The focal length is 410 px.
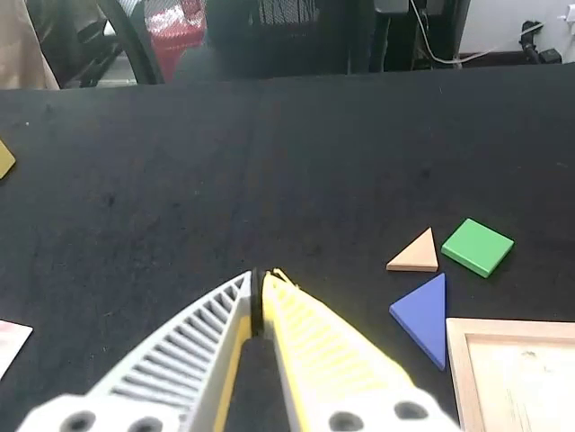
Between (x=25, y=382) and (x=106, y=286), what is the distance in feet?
0.267

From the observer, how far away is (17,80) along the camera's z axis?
0.875 meters

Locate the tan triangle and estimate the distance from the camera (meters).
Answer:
[415,253], 0.300 meters

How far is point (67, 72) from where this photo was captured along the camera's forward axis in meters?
1.360

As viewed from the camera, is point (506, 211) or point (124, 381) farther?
point (506, 211)

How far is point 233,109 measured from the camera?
0.461 m

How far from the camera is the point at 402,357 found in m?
0.259

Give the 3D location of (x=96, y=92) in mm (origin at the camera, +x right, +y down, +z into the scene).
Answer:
(-230, -150, 521)

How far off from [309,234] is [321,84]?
0.719 ft

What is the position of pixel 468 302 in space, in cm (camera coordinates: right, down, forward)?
(12.9, 6.2, 27.7)

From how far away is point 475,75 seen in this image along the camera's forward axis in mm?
449

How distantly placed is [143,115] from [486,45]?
4.450 ft

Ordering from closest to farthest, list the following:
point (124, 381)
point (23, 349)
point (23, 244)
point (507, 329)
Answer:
1. point (124, 381)
2. point (507, 329)
3. point (23, 349)
4. point (23, 244)

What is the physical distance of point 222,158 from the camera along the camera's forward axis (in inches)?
16.04

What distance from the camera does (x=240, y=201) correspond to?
14.43 inches

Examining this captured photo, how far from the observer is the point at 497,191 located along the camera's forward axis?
33.8cm

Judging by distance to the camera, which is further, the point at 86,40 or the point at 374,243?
the point at 86,40

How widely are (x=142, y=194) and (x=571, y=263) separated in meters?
0.353
